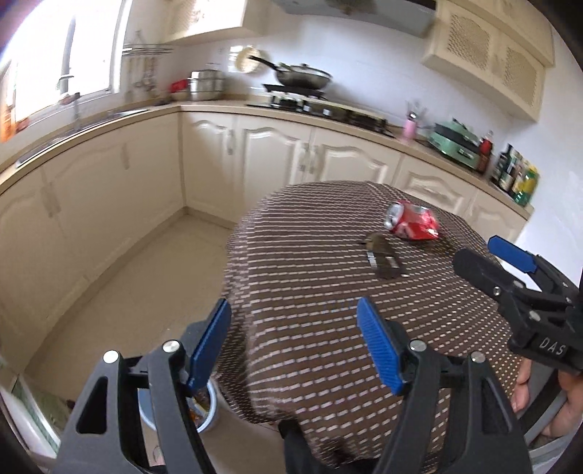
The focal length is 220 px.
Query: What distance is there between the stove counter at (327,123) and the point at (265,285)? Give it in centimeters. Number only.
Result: 85.5
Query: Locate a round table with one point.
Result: (310,277)
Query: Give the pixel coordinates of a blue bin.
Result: (210,412)
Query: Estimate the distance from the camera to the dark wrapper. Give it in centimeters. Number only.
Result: 30.8
